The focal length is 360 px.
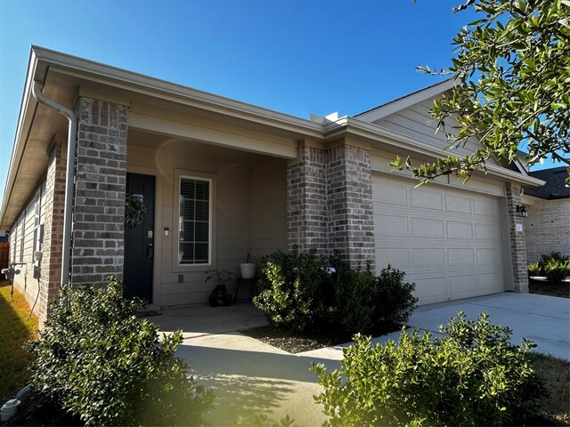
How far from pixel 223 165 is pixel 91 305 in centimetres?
482

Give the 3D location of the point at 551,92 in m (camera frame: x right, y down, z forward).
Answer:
(1.24, -0.57, 1.66)

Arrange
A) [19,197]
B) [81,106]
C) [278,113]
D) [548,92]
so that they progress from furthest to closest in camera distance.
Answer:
[19,197] > [278,113] > [81,106] > [548,92]

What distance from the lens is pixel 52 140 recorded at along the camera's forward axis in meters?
5.49

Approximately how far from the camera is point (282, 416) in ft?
8.14

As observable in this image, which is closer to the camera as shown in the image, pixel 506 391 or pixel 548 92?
pixel 548 92

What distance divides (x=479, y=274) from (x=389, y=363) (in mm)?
7694

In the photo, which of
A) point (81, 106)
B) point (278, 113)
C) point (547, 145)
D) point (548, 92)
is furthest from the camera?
point (278, 113)

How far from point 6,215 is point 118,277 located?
13.4 metres

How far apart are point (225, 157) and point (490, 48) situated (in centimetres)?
587

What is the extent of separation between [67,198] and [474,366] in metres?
3.93

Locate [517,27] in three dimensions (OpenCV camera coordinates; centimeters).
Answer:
(109, -88, 167)

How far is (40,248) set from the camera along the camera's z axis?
6.47m

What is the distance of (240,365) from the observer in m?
3.48

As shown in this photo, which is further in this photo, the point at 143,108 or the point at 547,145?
the point at 143,108

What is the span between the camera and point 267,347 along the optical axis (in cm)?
412

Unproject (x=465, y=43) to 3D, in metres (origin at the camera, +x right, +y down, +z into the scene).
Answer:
(1.15, -1.09, 2.28)

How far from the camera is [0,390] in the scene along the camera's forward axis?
3.13m

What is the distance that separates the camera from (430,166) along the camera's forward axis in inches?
92.9

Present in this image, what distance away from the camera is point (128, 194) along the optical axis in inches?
237

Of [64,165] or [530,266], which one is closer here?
[64,165]

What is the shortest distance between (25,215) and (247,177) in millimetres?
8030

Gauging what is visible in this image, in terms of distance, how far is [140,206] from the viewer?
19.8ft
